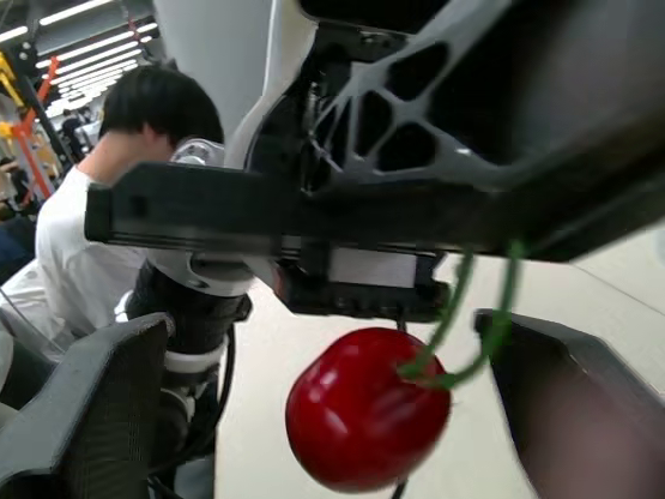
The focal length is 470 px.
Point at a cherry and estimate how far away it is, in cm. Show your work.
Position in the image: (368, 409)
Edges: (316, 359), (419, 462)
Apparent size = √((419 - 316)² + (462 - 359)²) = 146 px
Physical size ≈ 2.5 cm
Depth = focal length · physical size / apparent size = 470 · 2.5 / 146 = 8.0 cm
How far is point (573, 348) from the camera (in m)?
0.07
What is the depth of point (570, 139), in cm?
4.2
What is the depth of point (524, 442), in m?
0.08
